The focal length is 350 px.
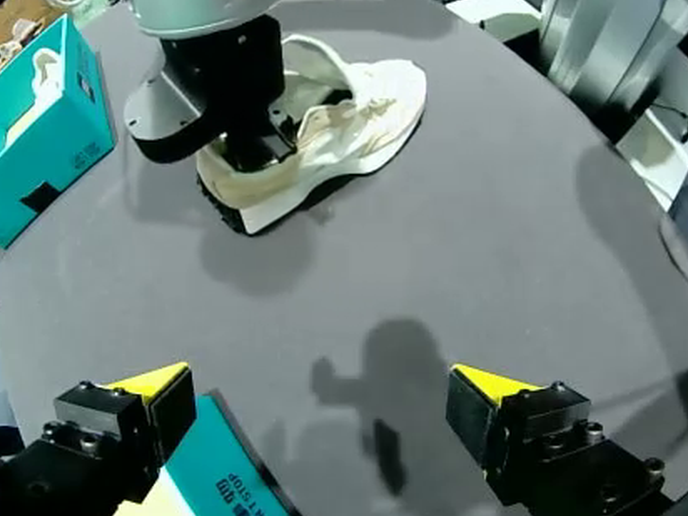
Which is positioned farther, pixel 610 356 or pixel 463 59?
pixel 463 59

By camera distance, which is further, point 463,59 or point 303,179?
point 463,59

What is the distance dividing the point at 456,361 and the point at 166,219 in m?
0.371

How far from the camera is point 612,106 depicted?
0.627 meters

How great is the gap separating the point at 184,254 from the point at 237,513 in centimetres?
28.4

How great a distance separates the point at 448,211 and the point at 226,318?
0.266 m

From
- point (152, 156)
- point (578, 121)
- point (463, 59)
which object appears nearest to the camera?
point (152, 156)

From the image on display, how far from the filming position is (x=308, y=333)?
1.137 ft

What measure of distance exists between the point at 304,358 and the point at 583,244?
34.3 cm

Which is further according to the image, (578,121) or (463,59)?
(463,59)

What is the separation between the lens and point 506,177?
384 mm

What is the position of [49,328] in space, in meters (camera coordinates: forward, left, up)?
(0.363, 0.415, -0.105)

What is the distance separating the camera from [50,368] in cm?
34.5

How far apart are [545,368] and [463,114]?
324 millimetres

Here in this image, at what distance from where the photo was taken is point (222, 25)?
141 mm

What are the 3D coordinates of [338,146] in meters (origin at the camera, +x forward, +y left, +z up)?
(0.346, 0.006, 0.113)

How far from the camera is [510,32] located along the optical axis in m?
0.758

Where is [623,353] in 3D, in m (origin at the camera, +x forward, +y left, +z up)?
(0.307, -0.327, -0.115)

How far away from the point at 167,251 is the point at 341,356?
0.237m

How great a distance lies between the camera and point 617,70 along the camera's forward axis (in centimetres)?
52.7

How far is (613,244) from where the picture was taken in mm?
347

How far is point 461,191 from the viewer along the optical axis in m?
0.383

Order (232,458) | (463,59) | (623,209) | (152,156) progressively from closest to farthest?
1. (152,156)
2. (232,458)
3. (623,209)
4. (463,59)
